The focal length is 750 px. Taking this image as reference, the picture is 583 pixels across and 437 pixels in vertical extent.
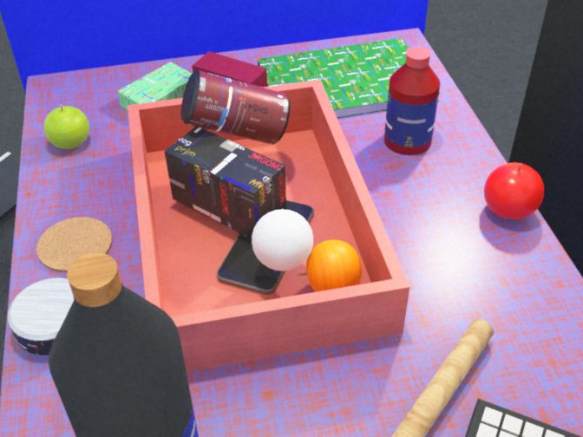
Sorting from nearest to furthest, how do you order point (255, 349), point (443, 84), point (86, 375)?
point (86, 375) < point (255, 349) < point (443, 84)

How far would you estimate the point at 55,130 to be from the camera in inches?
39.26

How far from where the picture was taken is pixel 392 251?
0.783 metres

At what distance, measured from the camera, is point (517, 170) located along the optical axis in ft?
2.926

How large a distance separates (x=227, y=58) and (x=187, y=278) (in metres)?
0.375

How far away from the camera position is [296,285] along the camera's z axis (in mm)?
846

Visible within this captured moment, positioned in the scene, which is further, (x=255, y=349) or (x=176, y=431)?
(x=255, y=349)

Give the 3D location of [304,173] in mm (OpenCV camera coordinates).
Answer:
(18, -59, 986)

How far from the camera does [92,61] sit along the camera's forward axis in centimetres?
117.6

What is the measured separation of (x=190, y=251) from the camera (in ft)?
2.907

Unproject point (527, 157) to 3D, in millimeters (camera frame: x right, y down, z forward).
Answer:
(459, -119, 1462)

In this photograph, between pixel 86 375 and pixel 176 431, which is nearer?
pixel 86 375

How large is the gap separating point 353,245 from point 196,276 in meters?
0.189

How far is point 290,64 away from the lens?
115.4cm

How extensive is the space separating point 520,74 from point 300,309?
187.7 centimetres

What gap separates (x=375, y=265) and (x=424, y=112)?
255mm

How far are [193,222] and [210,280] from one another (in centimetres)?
10.0

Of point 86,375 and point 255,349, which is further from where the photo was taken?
point 255,349

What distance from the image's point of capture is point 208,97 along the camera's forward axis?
2.873 ft

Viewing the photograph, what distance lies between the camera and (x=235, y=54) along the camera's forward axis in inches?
47.56

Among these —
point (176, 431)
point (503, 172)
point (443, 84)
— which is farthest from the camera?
point (443, 84)

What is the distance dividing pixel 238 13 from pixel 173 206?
1.272 feet

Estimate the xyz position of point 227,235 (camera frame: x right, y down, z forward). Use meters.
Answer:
(-0.077, 0.021, 0.905)
